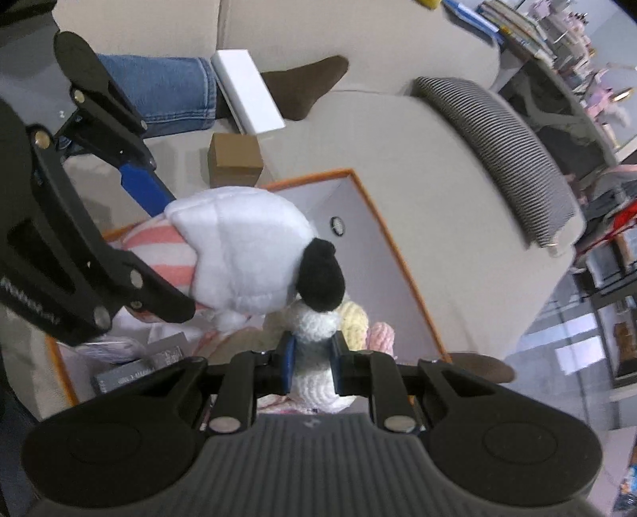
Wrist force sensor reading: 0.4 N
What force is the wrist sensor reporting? The wrist sensor is reporting a force of 0.4 N.
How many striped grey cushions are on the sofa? Just one
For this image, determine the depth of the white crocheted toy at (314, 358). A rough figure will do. It's roughly 13 cm from the lens.
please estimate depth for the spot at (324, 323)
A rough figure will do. The spot at (324, 323) sits about 13 cm away.
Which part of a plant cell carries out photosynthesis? The chloroplast
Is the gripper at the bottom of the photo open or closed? The gripper is open.
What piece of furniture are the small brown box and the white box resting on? They are resting on a light-coloured sofa.
